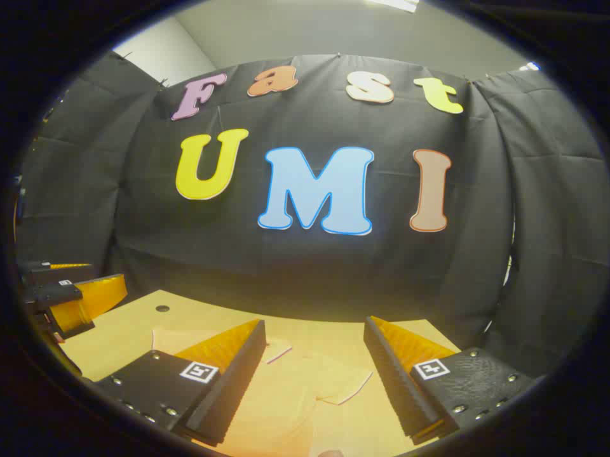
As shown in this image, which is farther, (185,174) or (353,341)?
(185,174)

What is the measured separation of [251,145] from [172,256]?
22.26 inches

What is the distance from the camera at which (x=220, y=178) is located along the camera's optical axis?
2.130ft

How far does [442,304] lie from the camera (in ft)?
1.923

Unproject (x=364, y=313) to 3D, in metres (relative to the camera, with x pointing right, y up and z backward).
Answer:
(0.208, -0.343, -0.638)

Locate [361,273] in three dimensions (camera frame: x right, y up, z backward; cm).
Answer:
(18.1, -16.5, -61.7)

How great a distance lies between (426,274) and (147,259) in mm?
1119

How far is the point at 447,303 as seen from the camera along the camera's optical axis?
0.575 meters

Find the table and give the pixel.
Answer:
[122,331]

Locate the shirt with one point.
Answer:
(300,393)

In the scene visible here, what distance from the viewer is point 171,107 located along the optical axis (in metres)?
0.674

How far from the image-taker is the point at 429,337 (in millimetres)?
484

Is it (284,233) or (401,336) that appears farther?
(284,233)

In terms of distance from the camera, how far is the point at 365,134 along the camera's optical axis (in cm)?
58.4

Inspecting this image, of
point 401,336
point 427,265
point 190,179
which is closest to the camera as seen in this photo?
point 401,336

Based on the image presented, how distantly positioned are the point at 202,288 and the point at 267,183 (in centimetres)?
50.1

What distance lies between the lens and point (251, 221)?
64.0 centimetres

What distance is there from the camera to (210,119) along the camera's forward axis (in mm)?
673

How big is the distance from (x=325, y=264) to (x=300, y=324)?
0.256m
